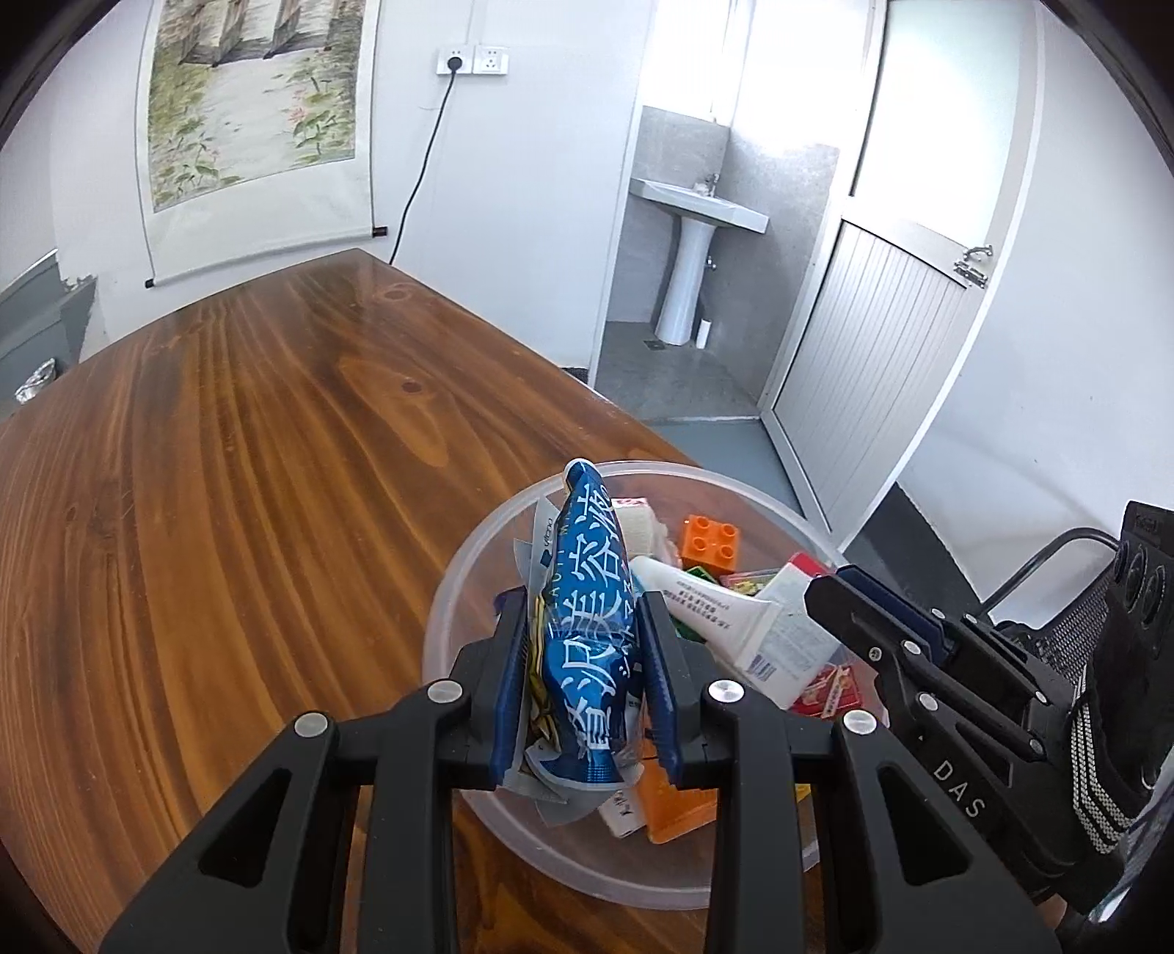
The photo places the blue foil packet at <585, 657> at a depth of 9 cm.
